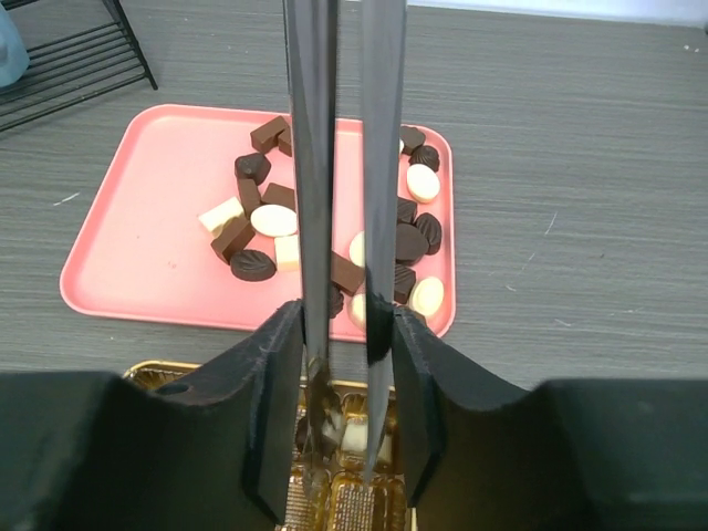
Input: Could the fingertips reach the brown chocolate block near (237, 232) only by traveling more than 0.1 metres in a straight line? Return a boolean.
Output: true
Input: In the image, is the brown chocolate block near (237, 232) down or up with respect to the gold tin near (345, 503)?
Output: up
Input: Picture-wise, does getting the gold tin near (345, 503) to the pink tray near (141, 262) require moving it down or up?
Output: up
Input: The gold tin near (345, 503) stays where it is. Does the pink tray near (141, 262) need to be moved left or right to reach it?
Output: right
